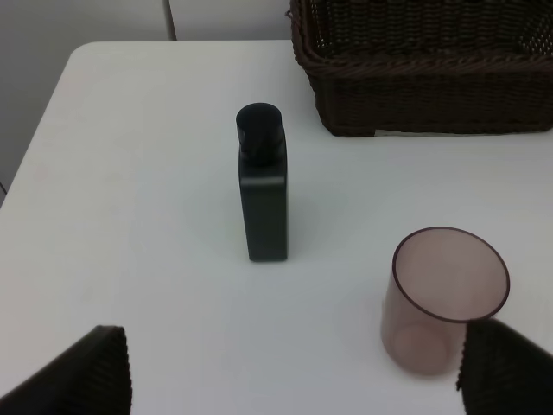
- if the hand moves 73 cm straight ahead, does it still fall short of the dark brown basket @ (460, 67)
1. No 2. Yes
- 1. No
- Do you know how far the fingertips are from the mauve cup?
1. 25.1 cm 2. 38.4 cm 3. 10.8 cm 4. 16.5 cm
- 1. 25.1 cm
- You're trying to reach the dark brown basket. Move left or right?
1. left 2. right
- 2. right
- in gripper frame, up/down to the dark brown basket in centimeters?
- up: 1.3 cm
